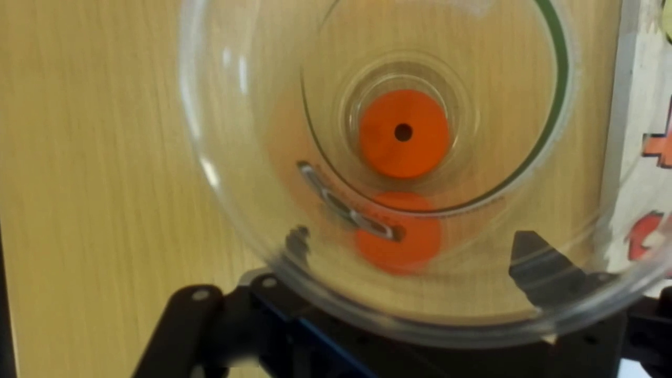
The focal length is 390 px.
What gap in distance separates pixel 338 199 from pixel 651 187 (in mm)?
125

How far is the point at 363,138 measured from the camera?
0.526 ft

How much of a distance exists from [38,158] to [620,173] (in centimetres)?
25.4

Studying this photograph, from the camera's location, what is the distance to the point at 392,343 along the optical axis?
0.273 feet

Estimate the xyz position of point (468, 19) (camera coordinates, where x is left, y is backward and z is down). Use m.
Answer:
(-0.055, -0.162, -0.072)

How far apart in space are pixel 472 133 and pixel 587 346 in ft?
0.335

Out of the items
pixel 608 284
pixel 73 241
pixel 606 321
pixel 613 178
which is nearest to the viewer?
pixel 606 321

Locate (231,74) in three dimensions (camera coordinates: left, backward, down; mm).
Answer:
(47, -171, -52)

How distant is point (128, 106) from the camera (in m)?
0.175

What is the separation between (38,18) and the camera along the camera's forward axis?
173 mm

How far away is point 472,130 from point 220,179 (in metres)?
0.114

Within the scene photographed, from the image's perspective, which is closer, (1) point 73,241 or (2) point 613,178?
(2) point 613,178

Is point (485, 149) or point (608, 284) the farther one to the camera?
point (485, 149)

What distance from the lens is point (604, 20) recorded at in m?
0.158

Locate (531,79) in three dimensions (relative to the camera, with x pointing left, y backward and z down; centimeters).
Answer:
(-8.2, -16.3, -4.7)

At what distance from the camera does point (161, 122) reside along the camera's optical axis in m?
0.175

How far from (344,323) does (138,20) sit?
6.33 inches

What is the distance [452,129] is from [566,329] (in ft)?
0.318

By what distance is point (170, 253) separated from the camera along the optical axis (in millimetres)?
181

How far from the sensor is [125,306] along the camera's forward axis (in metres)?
0.186

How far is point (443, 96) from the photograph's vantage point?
16.5cm

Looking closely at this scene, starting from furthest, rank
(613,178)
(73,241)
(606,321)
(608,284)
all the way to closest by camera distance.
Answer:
(73,241), (613,178), (608,284), (606,321)

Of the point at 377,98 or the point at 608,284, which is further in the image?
the point at 377,98
